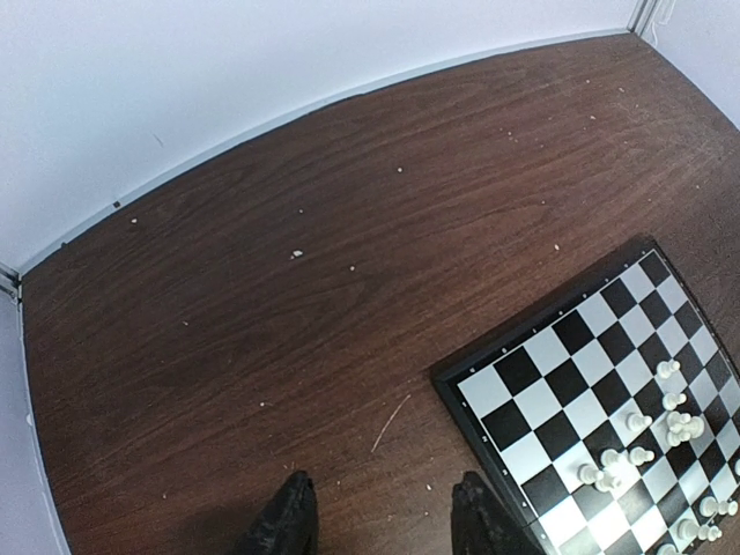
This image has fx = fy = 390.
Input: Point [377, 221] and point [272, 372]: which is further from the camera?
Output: Point [377, 221]
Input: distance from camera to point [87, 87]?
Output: 27.6 cm
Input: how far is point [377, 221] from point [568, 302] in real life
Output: 19.3 cm
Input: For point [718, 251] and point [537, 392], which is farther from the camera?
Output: Point [718, 251]
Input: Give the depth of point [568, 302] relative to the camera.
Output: 31.7 cm
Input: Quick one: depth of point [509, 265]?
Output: 35.0 cm
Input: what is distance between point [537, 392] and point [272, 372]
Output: 22.0 cm
